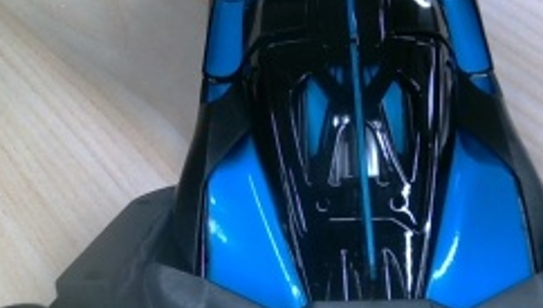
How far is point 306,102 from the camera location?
0.258 ft

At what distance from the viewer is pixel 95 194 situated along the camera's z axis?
120mm

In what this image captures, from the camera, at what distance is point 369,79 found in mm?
79

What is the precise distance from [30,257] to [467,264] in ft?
0.310

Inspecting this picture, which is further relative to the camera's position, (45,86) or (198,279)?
(45,86)

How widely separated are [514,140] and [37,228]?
10.3 cm

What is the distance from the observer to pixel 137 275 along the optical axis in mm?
69

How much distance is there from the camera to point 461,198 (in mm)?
70

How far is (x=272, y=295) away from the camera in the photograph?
0.064 m

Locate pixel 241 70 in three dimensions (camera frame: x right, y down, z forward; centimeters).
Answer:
(-0.5, -1.5, 8.9)

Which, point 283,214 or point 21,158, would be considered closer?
point 283,214

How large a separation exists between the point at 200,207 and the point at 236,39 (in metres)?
0.038

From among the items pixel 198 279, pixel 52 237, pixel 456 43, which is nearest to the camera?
pixel 198 279

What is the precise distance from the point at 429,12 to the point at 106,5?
0.109 metres

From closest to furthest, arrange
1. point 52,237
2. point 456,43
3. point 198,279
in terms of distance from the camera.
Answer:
point 198,279 < point 456,43 < point 52,237

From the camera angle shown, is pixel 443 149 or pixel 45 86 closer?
pixel 443 149

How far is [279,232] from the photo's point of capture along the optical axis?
2.74 inches

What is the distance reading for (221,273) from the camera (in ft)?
0.217

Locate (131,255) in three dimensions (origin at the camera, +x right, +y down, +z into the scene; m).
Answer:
(-0.020, 0.014, 0.069)

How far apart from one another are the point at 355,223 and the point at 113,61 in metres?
0.102

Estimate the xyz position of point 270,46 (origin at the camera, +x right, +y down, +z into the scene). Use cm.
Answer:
(0.0, -1.8, 8.6)

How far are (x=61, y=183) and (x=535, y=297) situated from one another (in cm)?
10.7

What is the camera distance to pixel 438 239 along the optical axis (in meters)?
0.067
